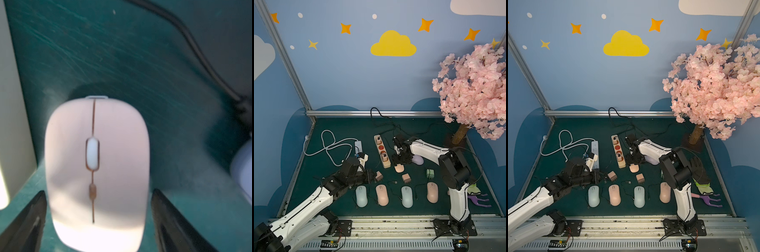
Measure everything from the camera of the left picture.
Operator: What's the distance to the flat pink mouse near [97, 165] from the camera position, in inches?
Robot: around 2.8 in
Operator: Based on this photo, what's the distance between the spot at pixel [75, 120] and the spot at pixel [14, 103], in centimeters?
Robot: around 3.8 cm
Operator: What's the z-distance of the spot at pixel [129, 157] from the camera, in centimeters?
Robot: around 7.3 cm
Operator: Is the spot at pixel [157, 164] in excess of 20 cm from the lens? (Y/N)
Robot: N
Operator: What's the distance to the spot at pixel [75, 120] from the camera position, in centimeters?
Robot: around 6.7 cm
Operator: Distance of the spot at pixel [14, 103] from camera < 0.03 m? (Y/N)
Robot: N
